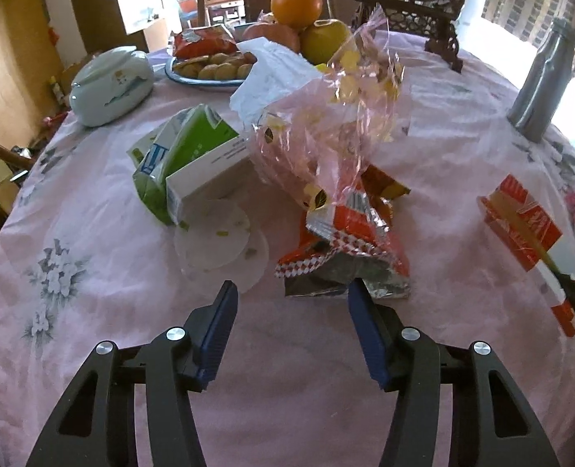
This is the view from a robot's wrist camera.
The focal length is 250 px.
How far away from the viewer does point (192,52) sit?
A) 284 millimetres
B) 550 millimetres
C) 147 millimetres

A) 284 millimetres

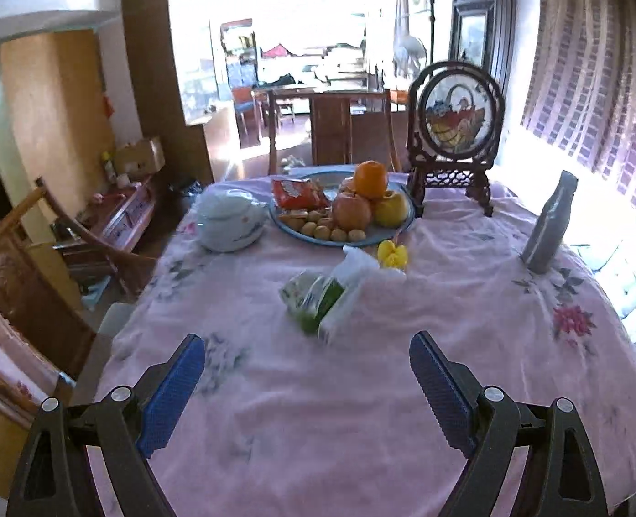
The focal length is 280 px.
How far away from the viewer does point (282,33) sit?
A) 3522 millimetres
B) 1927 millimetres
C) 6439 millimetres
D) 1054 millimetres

A) 3522 millimetres

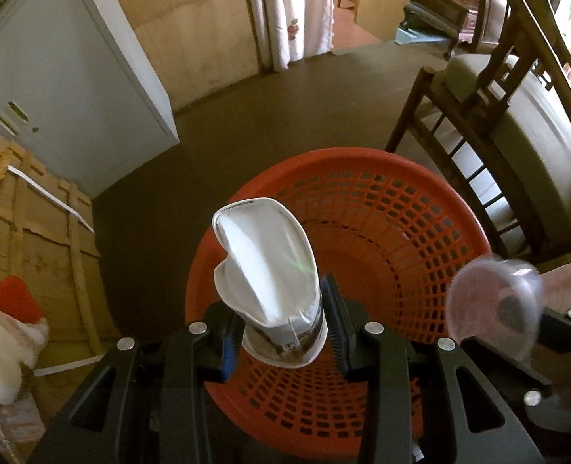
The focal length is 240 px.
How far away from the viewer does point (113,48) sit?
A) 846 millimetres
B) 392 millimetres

B) 392 millimetres

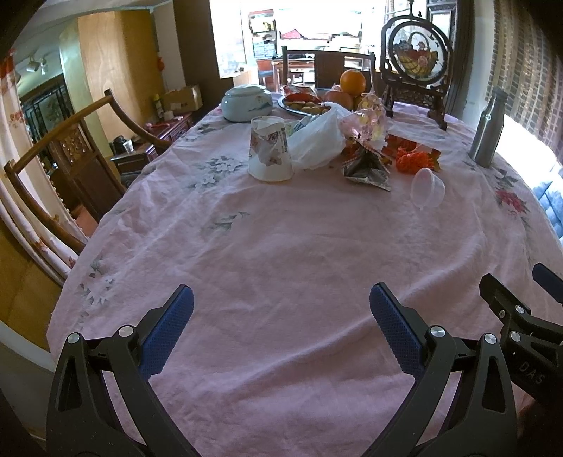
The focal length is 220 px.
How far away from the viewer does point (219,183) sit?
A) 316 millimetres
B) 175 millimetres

A) 316 millimetres

